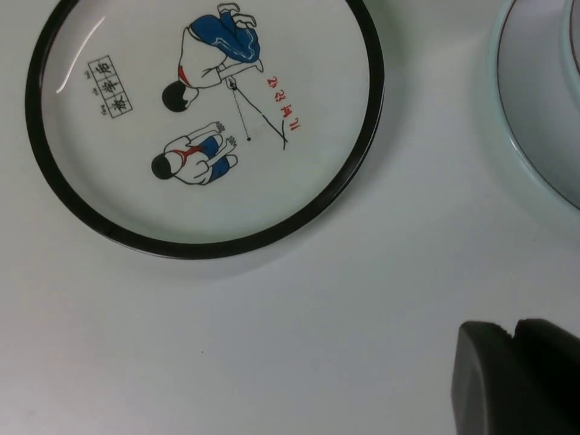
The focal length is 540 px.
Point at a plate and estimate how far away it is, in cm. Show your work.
Pixel: (205, 100)
Endpoints: (28, 129), (376, 129)
Span in the image = 376 - 28 = 348 px
True span ≈ 18.0 cm
Depth = focal length × true span / span in the image = 540 × 18.0 / 348 = 27.9 cm
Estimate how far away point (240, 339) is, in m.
0.280
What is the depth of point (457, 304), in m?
0.278
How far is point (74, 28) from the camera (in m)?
0.302
